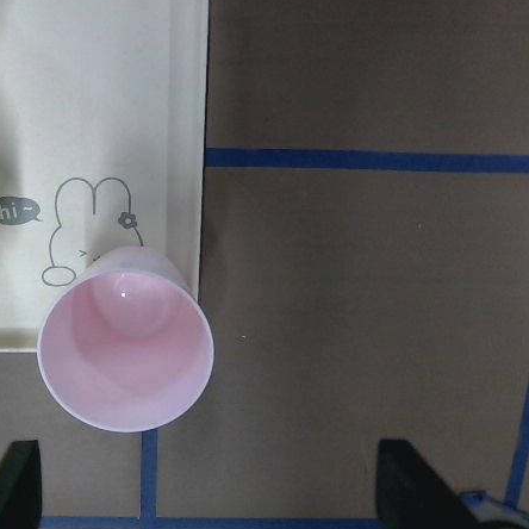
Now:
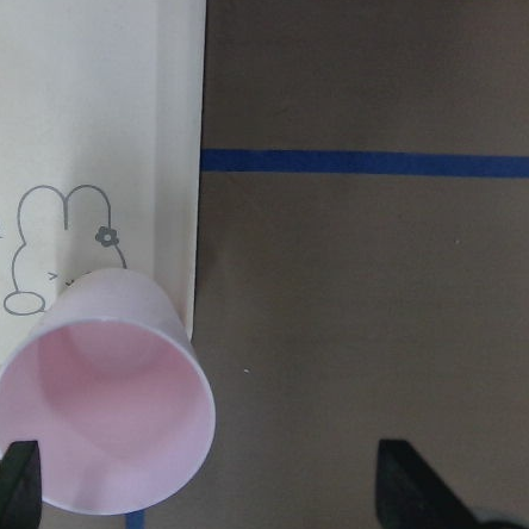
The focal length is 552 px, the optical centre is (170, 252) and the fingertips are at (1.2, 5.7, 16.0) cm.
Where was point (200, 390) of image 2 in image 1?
[202, 334]
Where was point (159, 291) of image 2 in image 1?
[170, 264]
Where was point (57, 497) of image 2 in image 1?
[88, 417]
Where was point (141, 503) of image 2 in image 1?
[153, 423]
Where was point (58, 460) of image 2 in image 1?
[89, 393]
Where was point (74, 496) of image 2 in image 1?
[102, 417]
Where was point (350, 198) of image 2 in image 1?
[333, 190]
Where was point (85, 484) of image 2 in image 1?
[110, 410]
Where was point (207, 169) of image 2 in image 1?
[210, 165]
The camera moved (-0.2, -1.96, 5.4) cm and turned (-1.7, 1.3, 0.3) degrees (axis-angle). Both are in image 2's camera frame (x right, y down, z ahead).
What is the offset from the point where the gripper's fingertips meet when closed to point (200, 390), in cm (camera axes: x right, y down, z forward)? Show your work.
Match in image 1: (202, 334)
Lens distortion: small
Without the rotation = (202, 334) rotated by (1.7, -1.3, -0.3) degrees = (190, 317)
Shift in y = 317 - 390 = -73 px
Pixels from centre = 317 - 252 = 65 px
Depth = (focal length * move down - pixels from centre * move ahead) / shift = (552 * (-1.96) - 65 * 5.4) / (-73) = (-1081.92 - 351) / (-73) = -1432.92 / (-73) = 19.6 cm
Right of the camera = (x - centre x) * depth / focal length = (200 - 170) * 19.6 / 552 = 1.1 cm
Down from the camera = (y - centre y) * depth / focal length = (390 - 252) * 19.6 / 552 = 4.9 cm
Offset = (right, down, depth) - fingertips = (1.1, 4.9, 19.6) - (1.2, 5.7, 16.0) = (-0.1, -0.8, 3.6) cm
Would the fingertips close on that exact spot? no
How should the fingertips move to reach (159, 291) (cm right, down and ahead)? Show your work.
Match in image 1: (170, 264)
Lens distortion: small
Without the rotation = (170, 264) rotated by (1.7, -1.3, -0.3) degrees = (157, 248)
Shift in y = 248 - 291 = -43 px
Pixels from centre = 248 - 252 = -4 px
Depth = (focal length * move down - pixels from centre * move ahead) / shift = (552 * (-1.96) - (-4) * 5.4) / (-43) = (-1081.92 - (-21.6)) / (-43) = -1060.32 / (-43) = 24.7 cm
Right of the camera = (x - centre x) * depth / focal length = (159 - 170) * 24.7 / 552 = -0.5 cm
Down from the camera = (y - centre y) * depth / focal length = (291 - 252) * 24.7 / 552 = 1.7 cm
Offset = (right, down, depth) - fingertips = (-0.5, 1.7, 24.7) - (1.2, 5.7, 16.0) = (-1.7, -4.0, 8.7) cm
Would the fingertips close on that exact spot? no
